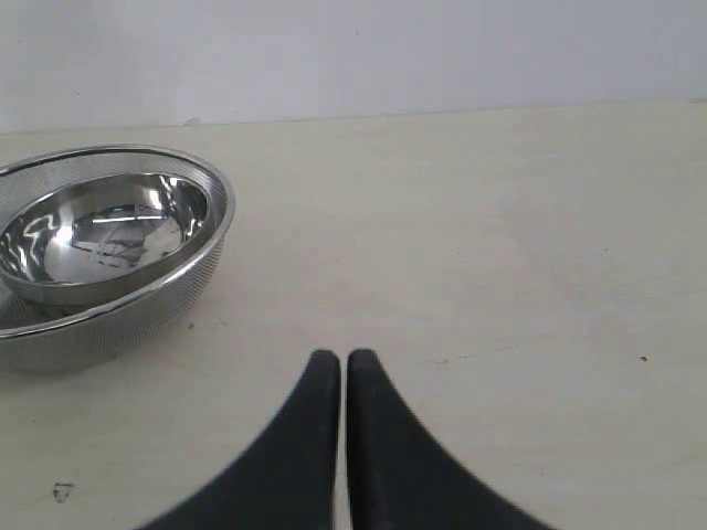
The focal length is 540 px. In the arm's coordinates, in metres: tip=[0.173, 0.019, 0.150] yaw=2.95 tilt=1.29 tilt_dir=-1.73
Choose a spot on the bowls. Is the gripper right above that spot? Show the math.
Bowls: pixel (105, 236)
Going straight down, the gripper lands: below the image
Gap right in the image ≈ -0.192 m
Gap up in the image ≈ 0.249 m
Image right, in the arm's axes = (cos(yaw), sin(yaw)) = (cos(2.95), sin(2.95)) = (-0.982, 0.190)
Image up, in the arm's axes = (-sin(yaw), cos(yaw)) = (-0.190, -0.982)
Move = gap right * image right + gap up * image up = -0.192 * (-0.982, 0.190) + 0.249 * (-0.190, -0.982) = (0.141, -0.281) m
Goal = tip + move = (0.173, 0.019) + (0.141, -0.281) = (0.314, -0.262) m
Length of the move = sqrt(0.141^2 + (-0.281)^2) = 0.314 m
Lined up (within 0.02 m)? 0.314 >= 0.02, so no
